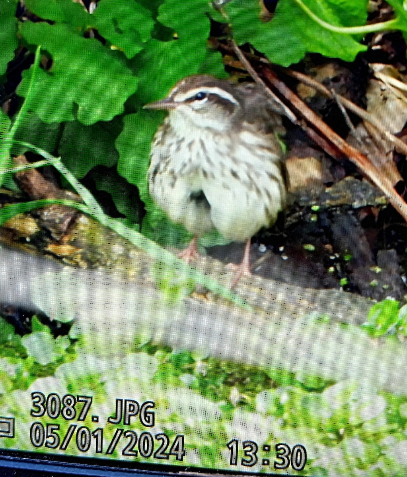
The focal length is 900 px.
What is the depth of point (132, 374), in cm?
38.5
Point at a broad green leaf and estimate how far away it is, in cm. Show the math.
Position in the image: (76, 76)
Endpoints: (21, 31), (122, 110)
Apparent size = sqrt((122 - 21)^2 + (110 - 31)^2) = 128 px
Real size: about 5.2 cm
Distance from the camera = focal length * real size / apparent size = 900 * 5.2 / 128 = 36.6 cm
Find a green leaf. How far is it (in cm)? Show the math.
Position in the image: (138, 173)
Endpoints: (129, 114), (164, 242)
Apparent size = sqrt((164 - 129)^2 + (242 - 114)^2) = 133 px
Real size: about 5.6 cm
Distance from the camera = focal length * real size / apparent size = 900 * 5.6 / 133 = 37.9 cm
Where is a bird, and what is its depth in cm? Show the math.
Position in the image: (218, 160)
Endpoints: (211, 76), (232, 286)
Apparent size = sqrt((232 - 211)^2 + (286 - 76)^2) = 211 px
Real size: about 9.1 cm
Distance from the camera = focal length * real size / apparent size = 900 * 9.1 / 211 = 38.8 cm
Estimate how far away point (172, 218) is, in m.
0.388
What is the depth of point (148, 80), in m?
0.372
